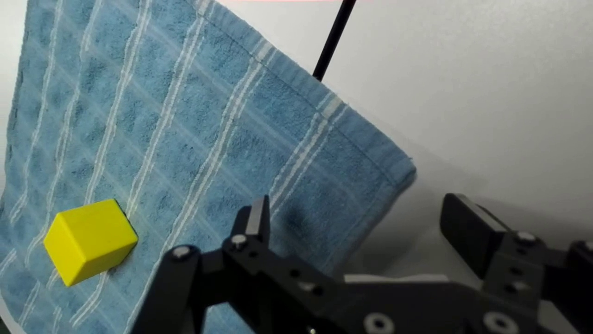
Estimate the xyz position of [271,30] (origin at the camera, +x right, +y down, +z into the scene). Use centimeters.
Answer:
(-1.2, -8.3, 19.4)

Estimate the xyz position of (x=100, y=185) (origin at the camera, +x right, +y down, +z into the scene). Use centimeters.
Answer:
(-18.9, 1.9, 31.4)

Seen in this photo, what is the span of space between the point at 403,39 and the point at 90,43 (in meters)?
0.274

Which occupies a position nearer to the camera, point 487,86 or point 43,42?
point 487,86

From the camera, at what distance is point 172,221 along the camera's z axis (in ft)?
0.875

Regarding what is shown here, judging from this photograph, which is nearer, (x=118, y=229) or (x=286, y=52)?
(x=286, y=52)

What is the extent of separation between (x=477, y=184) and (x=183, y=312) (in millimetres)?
138

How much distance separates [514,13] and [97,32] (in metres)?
0.305

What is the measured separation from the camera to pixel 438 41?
149 millimetres

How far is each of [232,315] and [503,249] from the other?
0.200m

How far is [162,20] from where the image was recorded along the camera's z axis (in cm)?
23.8

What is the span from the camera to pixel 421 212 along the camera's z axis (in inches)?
6.48

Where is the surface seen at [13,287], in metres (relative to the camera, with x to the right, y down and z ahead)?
(-0.383, 0.167, 0.437)

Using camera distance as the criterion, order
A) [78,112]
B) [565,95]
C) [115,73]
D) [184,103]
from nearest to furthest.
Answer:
[565,95]
[184,103]
[115,73]
[78,112]

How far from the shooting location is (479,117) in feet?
0.477

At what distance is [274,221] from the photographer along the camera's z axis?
21.1 centimetres

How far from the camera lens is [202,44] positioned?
0.223 metres

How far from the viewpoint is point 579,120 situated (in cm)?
12.9

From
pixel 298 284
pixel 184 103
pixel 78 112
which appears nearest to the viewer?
pixel 298 284

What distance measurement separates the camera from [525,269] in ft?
0.292

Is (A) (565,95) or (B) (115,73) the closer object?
(A) (565,95)

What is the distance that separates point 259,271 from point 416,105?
0.375ft

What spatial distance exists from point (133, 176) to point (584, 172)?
303 mm
